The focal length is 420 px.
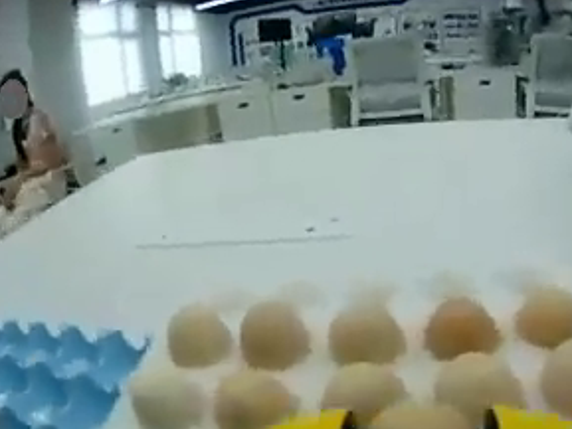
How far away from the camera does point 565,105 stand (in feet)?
6.669

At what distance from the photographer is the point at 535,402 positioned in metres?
0.142

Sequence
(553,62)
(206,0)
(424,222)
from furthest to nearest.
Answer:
(206,0), (553,62), (424,222)

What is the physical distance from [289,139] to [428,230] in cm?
63.1

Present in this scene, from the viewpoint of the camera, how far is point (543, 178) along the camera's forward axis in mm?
480

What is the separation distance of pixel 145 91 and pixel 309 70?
402.8 centimetres

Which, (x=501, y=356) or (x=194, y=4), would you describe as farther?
(x=194, y=4)

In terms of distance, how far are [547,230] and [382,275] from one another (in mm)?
177

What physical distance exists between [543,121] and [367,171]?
0.507m

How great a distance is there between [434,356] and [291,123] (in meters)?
2.524

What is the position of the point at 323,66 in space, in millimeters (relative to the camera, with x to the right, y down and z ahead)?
(211, -989, 2665)

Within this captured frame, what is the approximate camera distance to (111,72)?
17.145 feet

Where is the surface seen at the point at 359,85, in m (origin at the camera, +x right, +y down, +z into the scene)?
(0.412, -0.775, 2.397)

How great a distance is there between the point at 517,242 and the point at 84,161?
3.685 metres

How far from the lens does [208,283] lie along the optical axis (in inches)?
15.60

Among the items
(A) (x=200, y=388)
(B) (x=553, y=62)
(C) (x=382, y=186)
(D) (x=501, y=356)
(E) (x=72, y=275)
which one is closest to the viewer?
(D) (x=501, y=356)

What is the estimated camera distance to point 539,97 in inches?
82.04

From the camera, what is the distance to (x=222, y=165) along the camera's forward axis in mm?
861

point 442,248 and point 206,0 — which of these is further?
point 206,0

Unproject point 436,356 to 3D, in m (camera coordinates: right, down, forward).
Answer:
(0.073, 0.073, 0.191)

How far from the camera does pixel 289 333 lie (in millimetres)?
224

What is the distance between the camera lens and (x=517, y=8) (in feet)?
15.228

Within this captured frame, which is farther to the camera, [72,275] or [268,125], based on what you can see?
[268,125]
